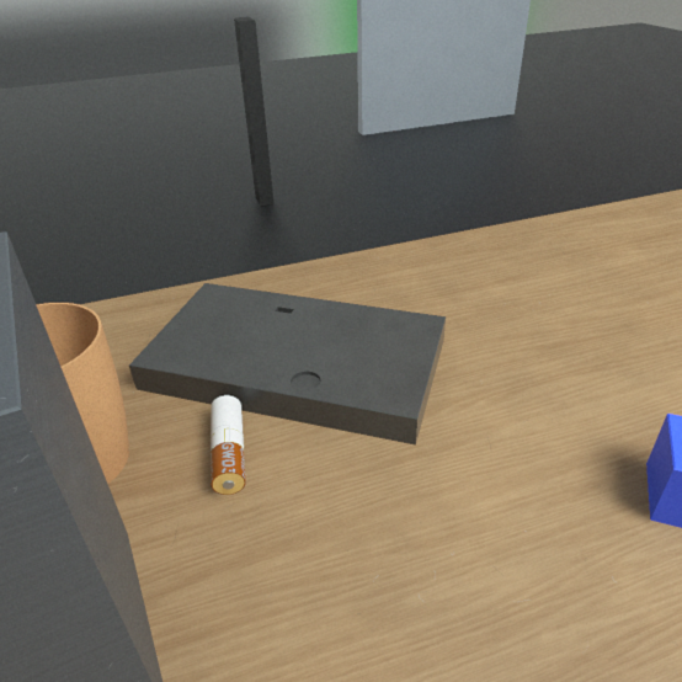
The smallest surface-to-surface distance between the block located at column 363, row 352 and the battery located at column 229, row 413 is 0.5 cm.
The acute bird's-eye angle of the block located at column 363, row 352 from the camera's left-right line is 17°.
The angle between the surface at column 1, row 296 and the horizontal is 0°.
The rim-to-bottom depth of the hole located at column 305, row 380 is 0.3 cm.
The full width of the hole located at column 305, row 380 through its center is 2.1 cm.
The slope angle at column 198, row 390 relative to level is 90°.
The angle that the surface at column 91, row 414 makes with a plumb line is 2°.
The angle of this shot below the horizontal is 37°.
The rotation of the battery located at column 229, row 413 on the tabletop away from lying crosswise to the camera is 80°.
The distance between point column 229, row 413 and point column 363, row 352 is 10.9 cm.
